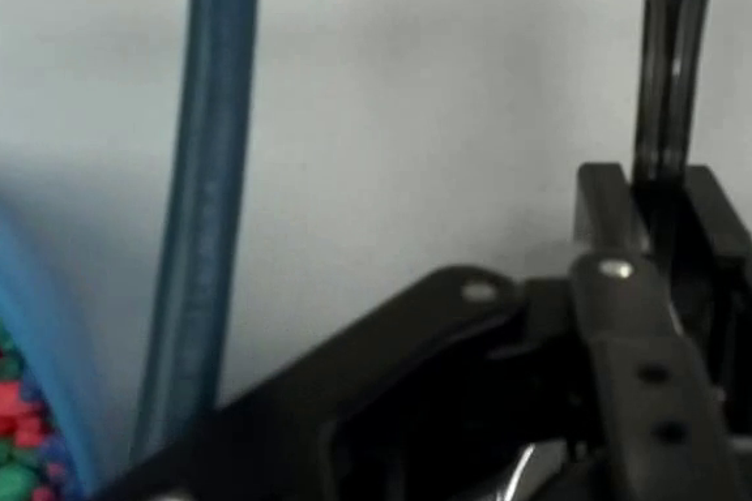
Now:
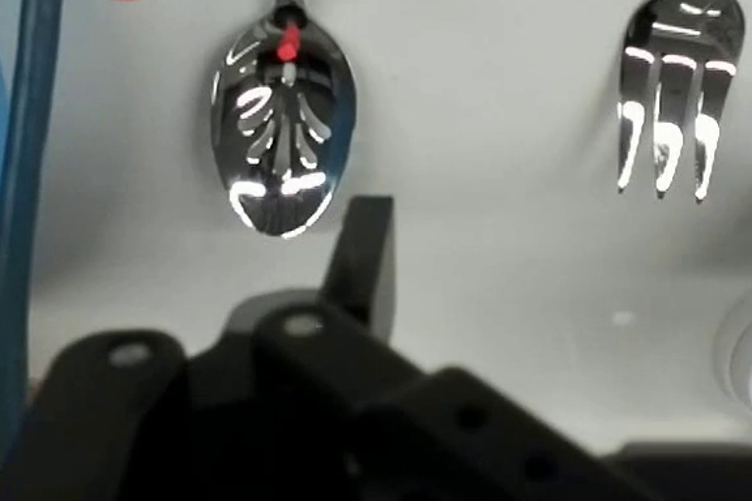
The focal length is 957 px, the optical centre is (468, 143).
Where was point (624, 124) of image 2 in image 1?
out of view
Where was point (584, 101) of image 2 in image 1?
out of view
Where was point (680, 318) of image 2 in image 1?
out of view
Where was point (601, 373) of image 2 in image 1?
out of view
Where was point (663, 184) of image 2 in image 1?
out of view
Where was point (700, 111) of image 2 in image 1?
out of view
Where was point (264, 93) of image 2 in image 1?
out of view
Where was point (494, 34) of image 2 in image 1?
out of view
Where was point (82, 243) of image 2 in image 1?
out of view
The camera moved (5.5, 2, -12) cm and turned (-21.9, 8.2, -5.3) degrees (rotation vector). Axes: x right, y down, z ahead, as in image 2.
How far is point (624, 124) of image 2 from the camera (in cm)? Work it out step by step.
In image 1: out of view, so can't triangulate
Depth by eye: about 35.5 cm
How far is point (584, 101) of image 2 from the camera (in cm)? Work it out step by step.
In image 1: out of view, so can't triangulate
Depth by eye: about 34.9 cm
